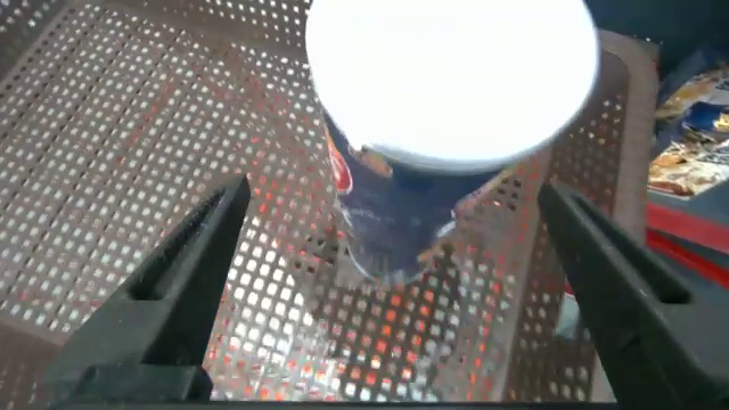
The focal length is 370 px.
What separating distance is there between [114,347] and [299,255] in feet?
0.75

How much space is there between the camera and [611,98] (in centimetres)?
25.7

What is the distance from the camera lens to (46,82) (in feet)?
1.11

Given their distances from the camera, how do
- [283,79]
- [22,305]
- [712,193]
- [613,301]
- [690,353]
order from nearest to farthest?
1. [690,353]
2. [613,301]
3. [22,305]
4. [283,79]
5. [712,193]

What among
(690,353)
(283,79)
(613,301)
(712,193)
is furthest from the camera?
(712,193)

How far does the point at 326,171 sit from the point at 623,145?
0.21 meters

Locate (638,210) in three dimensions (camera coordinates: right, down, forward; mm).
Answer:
(158, 0, 217)

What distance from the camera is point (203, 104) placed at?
34.1 cm

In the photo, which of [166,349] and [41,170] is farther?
[41,170]

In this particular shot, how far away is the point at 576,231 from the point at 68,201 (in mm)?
364

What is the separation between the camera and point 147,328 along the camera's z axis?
2.92 inches

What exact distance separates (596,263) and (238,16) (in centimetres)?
36.8

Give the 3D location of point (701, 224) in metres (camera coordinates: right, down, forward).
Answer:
(0.502, 0.022, 0.559)

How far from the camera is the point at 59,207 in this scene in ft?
0.99

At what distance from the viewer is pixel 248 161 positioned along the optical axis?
319 mm

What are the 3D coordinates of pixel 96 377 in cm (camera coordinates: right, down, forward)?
(-4.7, 2.9, 6.5)

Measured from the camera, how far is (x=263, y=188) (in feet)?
1.02

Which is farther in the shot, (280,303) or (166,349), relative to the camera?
(280,303)

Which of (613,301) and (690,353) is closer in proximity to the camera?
(690,353)

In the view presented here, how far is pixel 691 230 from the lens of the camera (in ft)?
1.87

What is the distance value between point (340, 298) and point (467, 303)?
9.6 cm

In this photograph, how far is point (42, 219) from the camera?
297 mm

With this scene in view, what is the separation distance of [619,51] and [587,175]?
0.09 m
